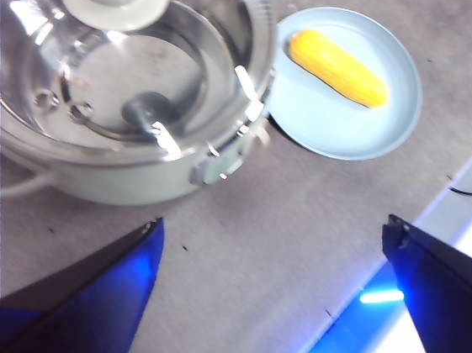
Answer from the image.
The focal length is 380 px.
- Is the steamer located at (126, 176) still farther away than 80 millimeters along the line the tool tip is pointing? Answer in JSON.
- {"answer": true}
- what sideways move puts the gripper in line with the steamer located at (126, 176)? Answer in millimeters. Answer in JSON. Use signs: + is right.
- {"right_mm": -105}
